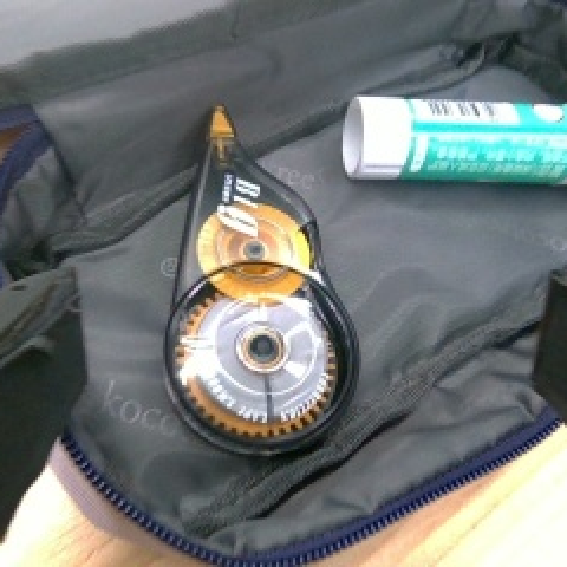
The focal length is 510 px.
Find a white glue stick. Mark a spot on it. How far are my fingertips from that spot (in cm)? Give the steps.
Where the fingertips would meet: pixel (303, 292), depth ≈ 11.2 cm
White glue stick: pixel (442, 140), depth ≈ 15.3 cm
Forward = object depth − fingertip depth = 15.3 − 11.2 = 4.1 cm
Right of the fingertips ≈ 4.6 cm
Down from the fingertips ≈ -4.5 cm
Total distance = √(forward² + right² + down²) = √(4.1² + 4.6² + (-4.5)²) = 7.6 cm
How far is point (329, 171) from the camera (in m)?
0.171
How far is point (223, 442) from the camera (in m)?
0.119
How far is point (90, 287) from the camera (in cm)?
14.5
